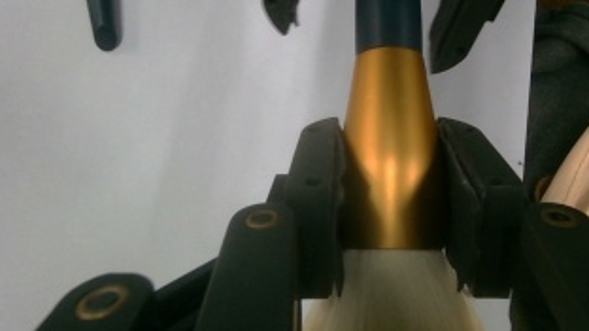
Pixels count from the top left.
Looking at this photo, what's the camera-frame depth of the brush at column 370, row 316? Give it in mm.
69 millimetres.
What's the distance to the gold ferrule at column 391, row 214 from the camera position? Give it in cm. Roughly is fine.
8 centimetres.
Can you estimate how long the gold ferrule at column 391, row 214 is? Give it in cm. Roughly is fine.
4 centimetres.
